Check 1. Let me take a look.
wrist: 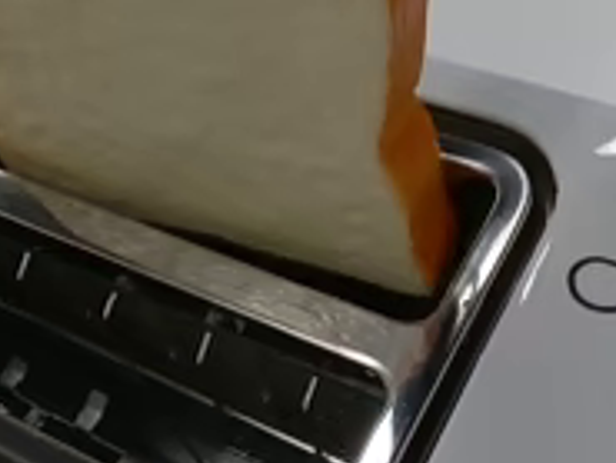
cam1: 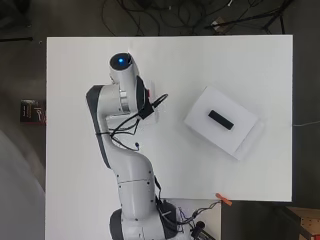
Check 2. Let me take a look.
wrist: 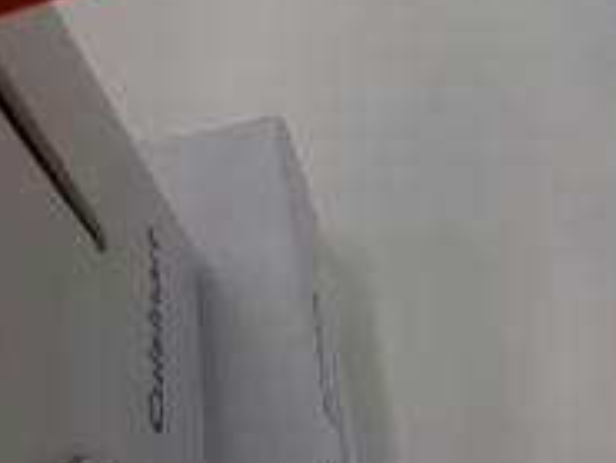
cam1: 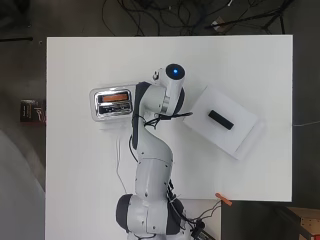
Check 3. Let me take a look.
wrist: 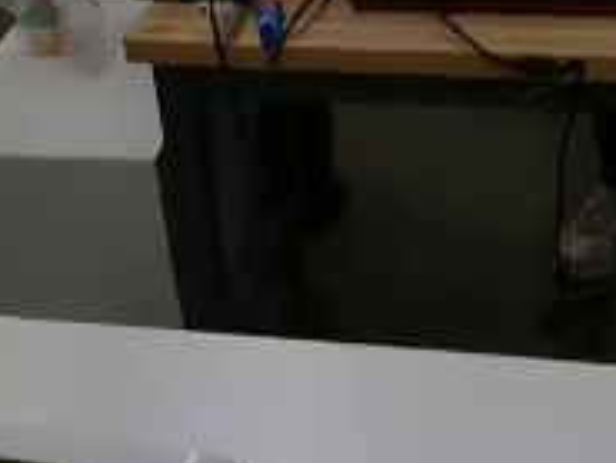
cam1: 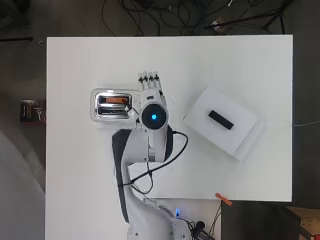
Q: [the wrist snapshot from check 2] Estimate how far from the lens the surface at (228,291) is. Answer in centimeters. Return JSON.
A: {"value_cm": 22.4}
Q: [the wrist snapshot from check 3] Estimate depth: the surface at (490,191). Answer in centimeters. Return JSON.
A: {"value_cm": 211.0}
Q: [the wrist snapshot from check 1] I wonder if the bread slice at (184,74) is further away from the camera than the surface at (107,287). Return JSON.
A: {"value": false}
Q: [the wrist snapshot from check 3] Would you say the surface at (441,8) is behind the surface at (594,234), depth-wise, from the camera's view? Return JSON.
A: {"value": false}
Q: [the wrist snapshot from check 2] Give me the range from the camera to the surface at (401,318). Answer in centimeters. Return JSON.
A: {"value_cm": 26.8}
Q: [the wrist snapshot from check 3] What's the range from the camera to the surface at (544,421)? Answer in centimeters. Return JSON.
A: {"value_cm": 56.1}
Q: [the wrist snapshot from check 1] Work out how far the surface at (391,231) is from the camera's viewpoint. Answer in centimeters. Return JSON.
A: {"value_cm": 18.5}
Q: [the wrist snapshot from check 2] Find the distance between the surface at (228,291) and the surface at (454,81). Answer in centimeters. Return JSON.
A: {"value_cm": 11.8}
